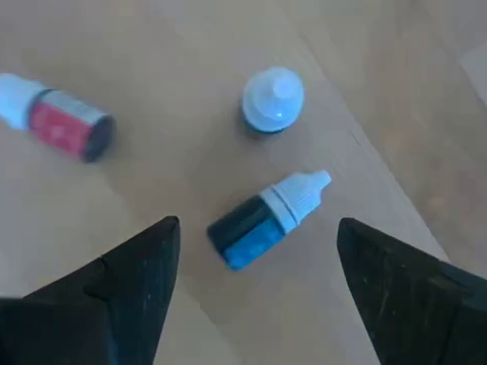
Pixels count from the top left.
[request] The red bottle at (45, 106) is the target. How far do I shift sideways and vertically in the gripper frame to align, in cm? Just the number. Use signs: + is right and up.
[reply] (-7.4, 4.1)
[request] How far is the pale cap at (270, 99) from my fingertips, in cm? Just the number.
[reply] 4.5
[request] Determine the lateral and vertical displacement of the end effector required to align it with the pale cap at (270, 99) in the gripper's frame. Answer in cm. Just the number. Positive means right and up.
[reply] (0.2, 4.3)
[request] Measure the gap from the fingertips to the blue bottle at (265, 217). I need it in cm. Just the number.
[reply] 0.9
